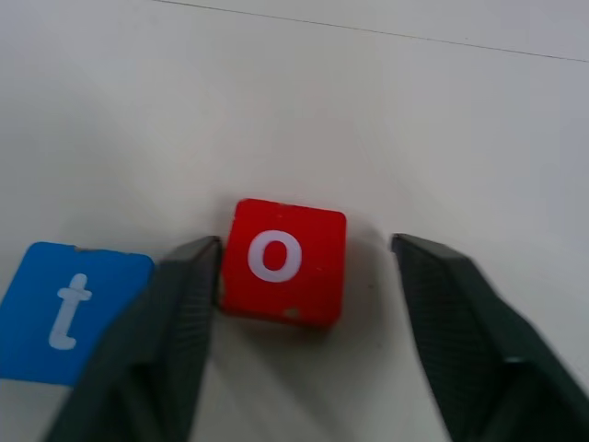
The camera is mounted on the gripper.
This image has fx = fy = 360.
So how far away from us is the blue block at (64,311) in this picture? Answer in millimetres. 83
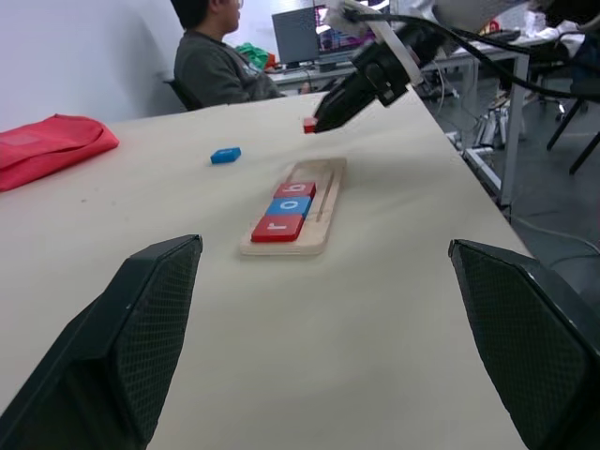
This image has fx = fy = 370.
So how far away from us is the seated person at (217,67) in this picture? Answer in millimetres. 929
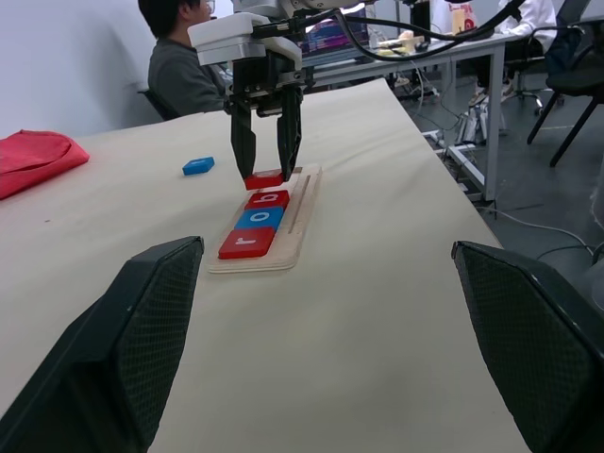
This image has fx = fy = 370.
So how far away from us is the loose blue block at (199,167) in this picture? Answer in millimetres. 402
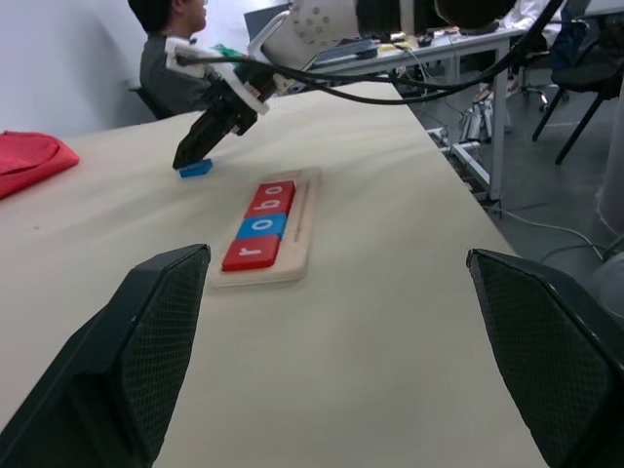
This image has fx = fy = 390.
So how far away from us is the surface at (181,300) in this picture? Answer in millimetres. 79
